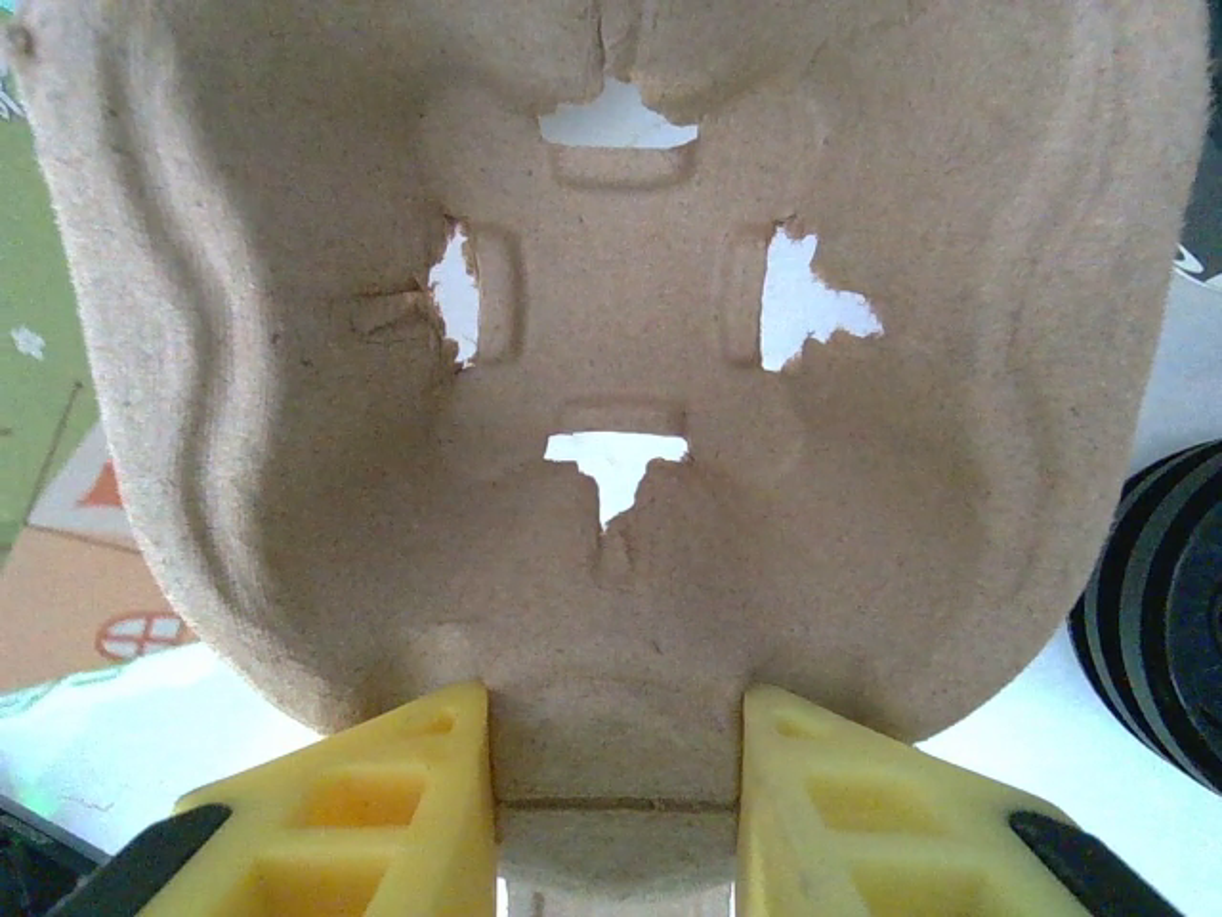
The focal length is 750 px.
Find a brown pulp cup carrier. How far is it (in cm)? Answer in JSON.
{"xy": [611, 344], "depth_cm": 11.3}
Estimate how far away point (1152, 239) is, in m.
0.07
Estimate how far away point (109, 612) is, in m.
0.40
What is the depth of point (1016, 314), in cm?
7.3
